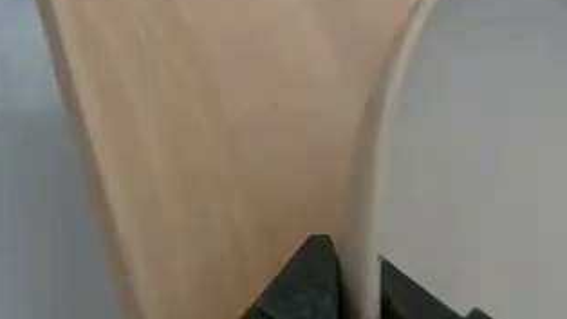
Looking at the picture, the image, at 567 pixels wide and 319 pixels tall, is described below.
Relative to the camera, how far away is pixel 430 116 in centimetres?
13.4

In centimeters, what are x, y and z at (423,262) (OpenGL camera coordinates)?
(3.1, -2.3, -12.8)

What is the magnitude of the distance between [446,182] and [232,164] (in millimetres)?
52

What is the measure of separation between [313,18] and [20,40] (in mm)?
192

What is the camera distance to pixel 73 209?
272mm

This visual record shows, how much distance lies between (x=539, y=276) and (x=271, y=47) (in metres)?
0.10

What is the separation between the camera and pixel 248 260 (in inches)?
5.21

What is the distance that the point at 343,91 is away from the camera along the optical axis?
18.3 centimetres

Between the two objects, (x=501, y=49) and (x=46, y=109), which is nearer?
(x=501, y=49)

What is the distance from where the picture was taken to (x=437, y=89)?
13.5 centimetres

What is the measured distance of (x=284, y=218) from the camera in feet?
0.47

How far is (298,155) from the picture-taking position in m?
0.16

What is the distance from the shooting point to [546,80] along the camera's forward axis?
16.1 cm

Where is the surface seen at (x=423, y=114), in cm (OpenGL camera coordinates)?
(3.2, 1.0, -13.2)

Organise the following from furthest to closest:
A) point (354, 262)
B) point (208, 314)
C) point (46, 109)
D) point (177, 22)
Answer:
1. point (46, 109)
2. point (177, 22)
3. point (208, 314)
4. point (354, 262)

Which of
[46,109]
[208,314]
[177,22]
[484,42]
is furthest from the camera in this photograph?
[46,109]

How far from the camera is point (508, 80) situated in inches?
5.99

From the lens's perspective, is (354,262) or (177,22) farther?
(177,22)

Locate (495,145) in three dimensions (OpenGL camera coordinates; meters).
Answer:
(0.054, 0.004, -0.149)

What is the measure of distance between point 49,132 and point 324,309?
0.823 ft

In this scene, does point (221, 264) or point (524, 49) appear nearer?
point (221, 264)

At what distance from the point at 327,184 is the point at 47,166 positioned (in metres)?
0.17

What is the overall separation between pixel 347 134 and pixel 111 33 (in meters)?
0.07
